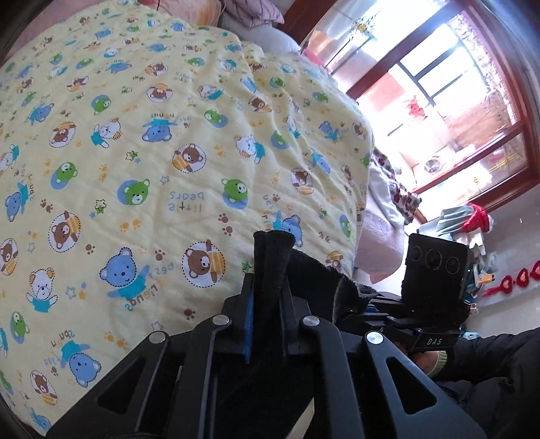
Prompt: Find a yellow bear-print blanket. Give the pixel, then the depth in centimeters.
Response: column 152, row 152, 15.9 centimetres

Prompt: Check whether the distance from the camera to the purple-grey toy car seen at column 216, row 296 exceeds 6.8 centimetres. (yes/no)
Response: not in view

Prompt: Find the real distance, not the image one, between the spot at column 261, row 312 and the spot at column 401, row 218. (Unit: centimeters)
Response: 128.4

